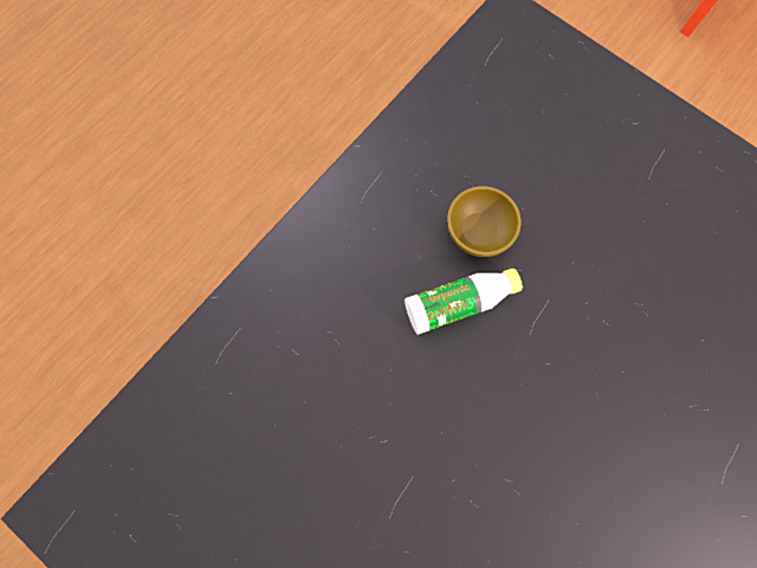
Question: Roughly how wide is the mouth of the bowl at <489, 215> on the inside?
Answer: 3.4 in

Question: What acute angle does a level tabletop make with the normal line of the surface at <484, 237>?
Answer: 89°

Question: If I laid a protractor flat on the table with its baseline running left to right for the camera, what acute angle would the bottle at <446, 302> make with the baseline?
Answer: 20°

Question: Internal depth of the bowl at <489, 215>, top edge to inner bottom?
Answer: 1.3 in

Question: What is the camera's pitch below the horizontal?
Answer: 75°

